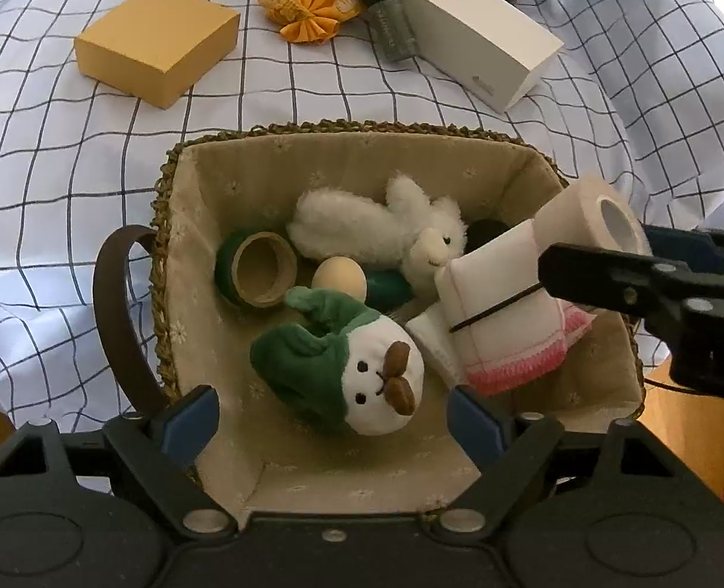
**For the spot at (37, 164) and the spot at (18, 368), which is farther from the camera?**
The spot at (18, 368).

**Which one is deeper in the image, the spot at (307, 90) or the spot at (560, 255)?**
Farther: the spot at (307, 90)

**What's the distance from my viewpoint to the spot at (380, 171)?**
Depth: 23.7 cm.

